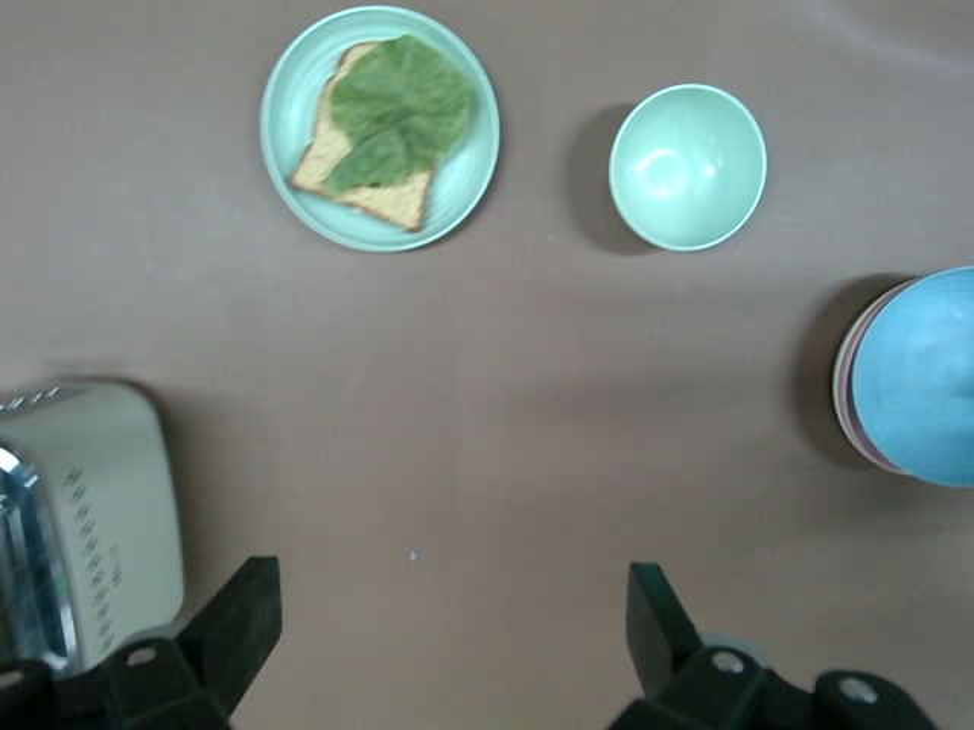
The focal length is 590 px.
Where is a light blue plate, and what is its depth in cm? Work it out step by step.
Position in the image: (309, 61)
Edges: (261, 129), (499, 129)
Apparent size = 499 - 261 = 238 px
Real size ≈ 20.5 cm
Depth = focal length * real size / apparent size = 590 * 20.5 / 238 = 50.8 cm
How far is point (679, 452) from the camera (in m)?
0.59
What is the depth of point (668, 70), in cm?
53.1
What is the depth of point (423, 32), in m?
0.50
